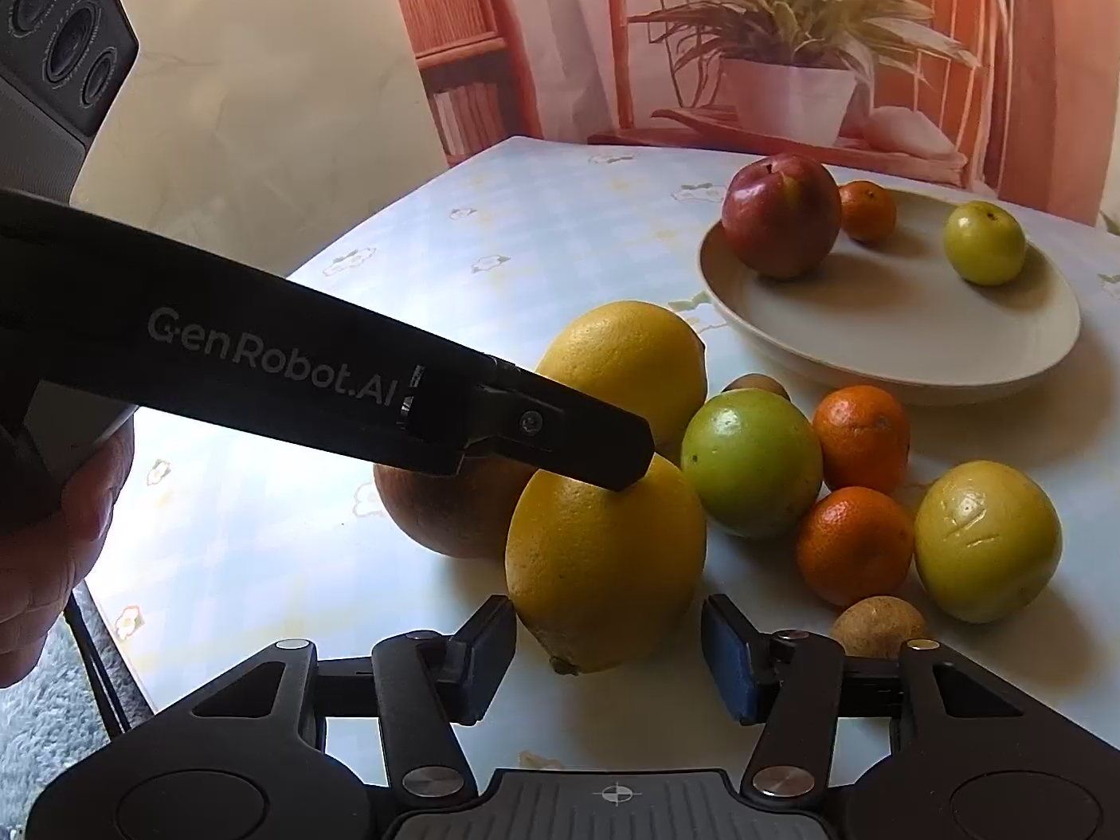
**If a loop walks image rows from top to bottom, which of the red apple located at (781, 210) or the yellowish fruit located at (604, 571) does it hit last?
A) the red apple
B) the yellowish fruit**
B

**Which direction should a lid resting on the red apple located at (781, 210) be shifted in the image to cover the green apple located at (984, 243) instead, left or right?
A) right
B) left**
A

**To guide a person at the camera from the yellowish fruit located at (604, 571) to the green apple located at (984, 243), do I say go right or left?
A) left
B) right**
B

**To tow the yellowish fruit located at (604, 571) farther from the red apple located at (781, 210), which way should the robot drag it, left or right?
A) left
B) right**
A

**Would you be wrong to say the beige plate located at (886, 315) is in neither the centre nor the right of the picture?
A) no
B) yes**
B

